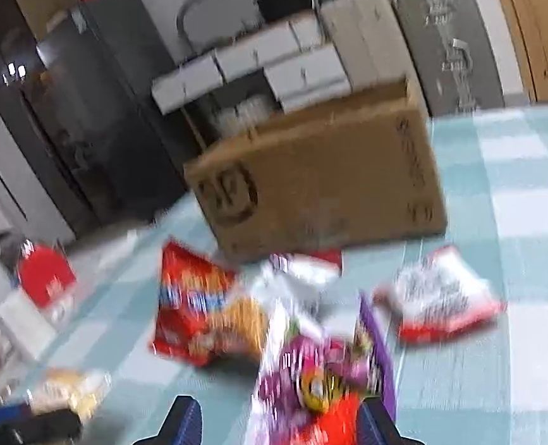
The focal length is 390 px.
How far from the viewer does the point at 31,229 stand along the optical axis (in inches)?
129.29

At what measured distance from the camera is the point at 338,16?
1.649 meters

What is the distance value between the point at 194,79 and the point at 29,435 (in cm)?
211.2

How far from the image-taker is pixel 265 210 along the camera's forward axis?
345 millimetres

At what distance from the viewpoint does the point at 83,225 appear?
10.291ft

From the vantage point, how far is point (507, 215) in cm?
29.2

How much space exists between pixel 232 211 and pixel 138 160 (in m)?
2.322

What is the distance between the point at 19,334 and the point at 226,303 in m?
0.618

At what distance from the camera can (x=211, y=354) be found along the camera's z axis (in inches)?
10.22

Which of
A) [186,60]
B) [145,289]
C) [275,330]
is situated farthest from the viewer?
[186,60]

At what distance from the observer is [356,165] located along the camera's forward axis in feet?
0.968

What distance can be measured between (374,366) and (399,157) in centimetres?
17.4

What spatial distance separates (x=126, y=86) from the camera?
2.166 m

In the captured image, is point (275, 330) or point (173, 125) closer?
point (275, 330)

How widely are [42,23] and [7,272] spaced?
220.4cm

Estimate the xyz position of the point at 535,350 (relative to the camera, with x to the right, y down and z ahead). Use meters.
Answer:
(0.147, 0.063, 0.172)

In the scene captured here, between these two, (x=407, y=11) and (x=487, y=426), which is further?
(x=407, y=11)

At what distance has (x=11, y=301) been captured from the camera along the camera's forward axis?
2.076 feet

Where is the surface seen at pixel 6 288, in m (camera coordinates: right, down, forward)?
(-0.779, 0.147, 0.924)

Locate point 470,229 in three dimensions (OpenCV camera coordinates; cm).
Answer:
(16.3, -0.1, 29.5)

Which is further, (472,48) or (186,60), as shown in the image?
(186,60)

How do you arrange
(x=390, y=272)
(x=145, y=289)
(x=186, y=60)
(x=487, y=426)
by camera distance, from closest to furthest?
(x=487, y=426) → (x=390, y=272) → (x=145, y=289) → (x=186, y=60)

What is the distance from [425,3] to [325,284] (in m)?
1.740
